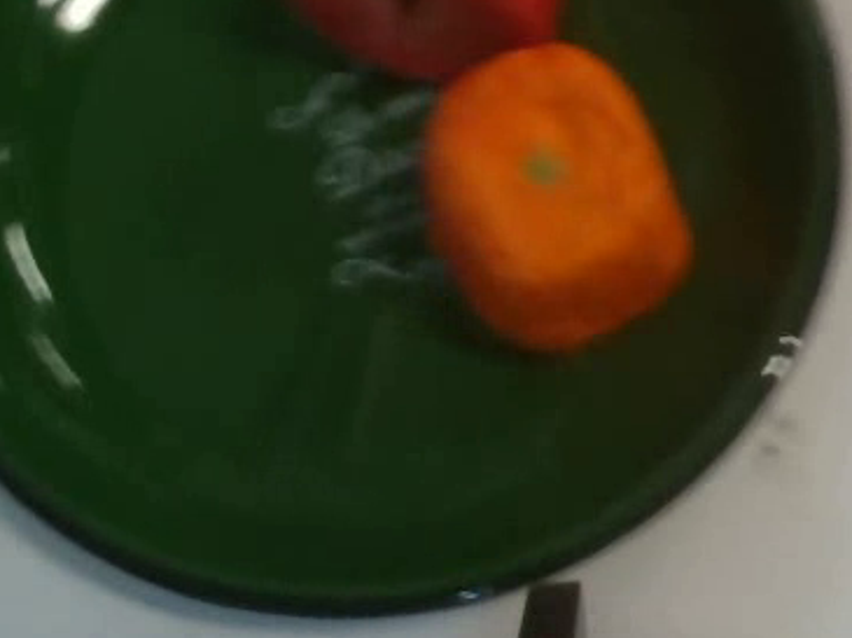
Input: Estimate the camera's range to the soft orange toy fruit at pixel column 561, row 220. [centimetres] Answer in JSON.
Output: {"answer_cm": 30.3}
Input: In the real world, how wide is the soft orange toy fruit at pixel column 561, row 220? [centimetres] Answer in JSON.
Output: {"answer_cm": 5.3}
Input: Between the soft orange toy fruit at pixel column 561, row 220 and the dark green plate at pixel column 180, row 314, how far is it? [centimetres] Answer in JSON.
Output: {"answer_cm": 10.6}
